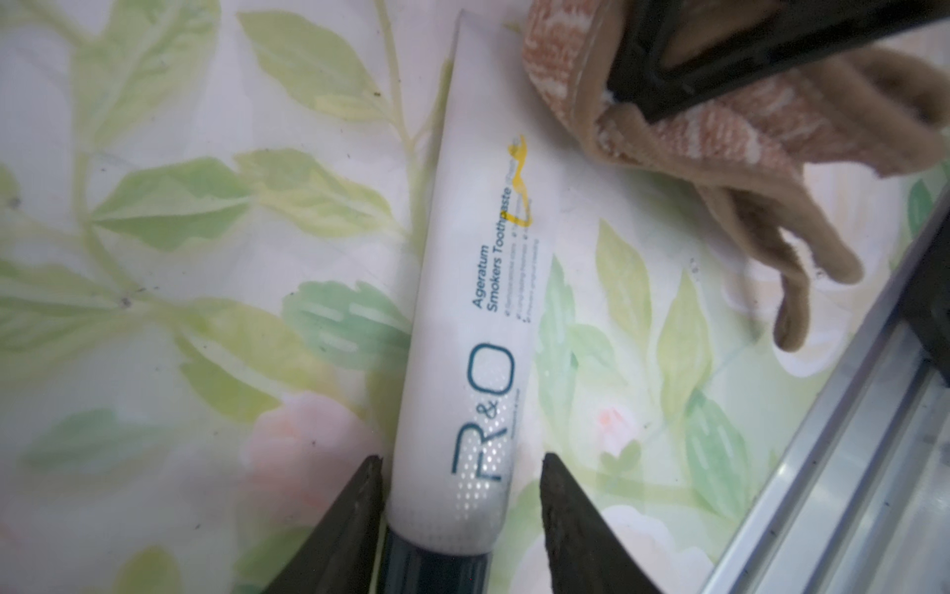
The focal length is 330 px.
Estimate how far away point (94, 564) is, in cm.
7.7
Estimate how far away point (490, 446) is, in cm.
8.3
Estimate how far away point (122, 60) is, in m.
0.088
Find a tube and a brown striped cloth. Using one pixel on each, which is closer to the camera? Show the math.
Tube: pixel (499, 174), depth ≈ 10.3 cm
Brown striped cloth: pixel (862, 106), depth ≈ 7.8 cm
Depths: 7.8 < 10.3
Closer: brown striped cloth
